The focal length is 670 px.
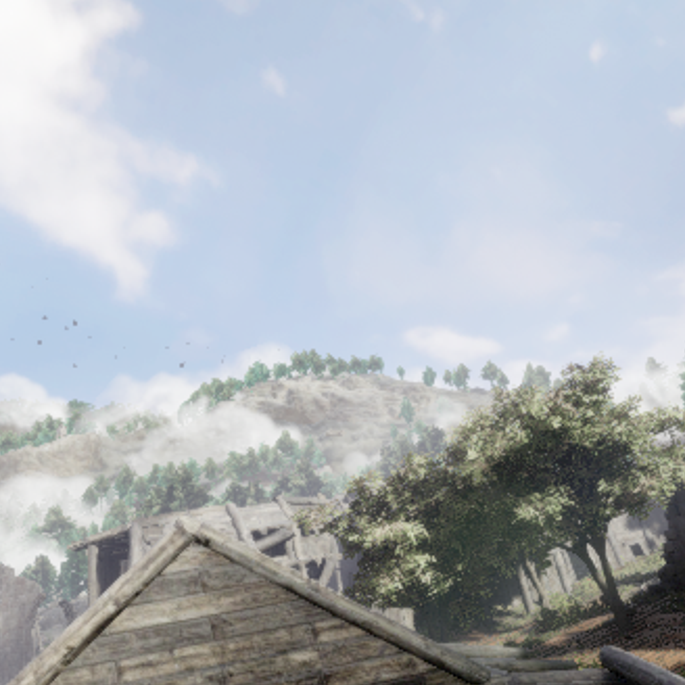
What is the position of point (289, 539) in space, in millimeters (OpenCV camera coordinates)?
(-2596, 9223, 30421)

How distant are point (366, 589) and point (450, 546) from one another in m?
3.30

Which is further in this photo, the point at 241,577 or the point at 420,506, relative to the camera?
the point at 420,506

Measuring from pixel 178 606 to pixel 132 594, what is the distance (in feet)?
2.40

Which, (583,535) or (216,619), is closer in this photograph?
(216,619)

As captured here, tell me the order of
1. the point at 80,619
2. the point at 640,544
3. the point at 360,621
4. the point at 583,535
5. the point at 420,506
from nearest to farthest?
the point at 80,619 < the point at 360,621 < the point at 583,535 < the point at 420,506 < the point at 640,544

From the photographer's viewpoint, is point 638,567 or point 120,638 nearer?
point 120,638

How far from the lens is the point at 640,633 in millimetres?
20595

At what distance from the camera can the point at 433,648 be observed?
10777mm

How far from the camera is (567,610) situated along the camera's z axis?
1171 inches

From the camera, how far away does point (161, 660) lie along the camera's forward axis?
9858 millimetres

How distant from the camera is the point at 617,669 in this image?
1121cm

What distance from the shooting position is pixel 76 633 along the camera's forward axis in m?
9.61

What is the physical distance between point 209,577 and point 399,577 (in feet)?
37.8

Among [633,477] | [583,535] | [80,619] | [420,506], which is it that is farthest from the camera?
[420,506]

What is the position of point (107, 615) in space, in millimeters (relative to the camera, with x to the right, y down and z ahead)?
(-3586, 4175, 9799)

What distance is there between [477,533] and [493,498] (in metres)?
7.19

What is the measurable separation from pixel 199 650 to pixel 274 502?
2318cm

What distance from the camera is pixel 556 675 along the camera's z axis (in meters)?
11.2

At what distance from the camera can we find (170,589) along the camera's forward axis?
10.2 meters

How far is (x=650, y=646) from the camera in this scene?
62.1 feet

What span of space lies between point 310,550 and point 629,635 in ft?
52.2

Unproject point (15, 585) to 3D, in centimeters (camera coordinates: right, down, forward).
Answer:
(-2836, 2131, 5529)
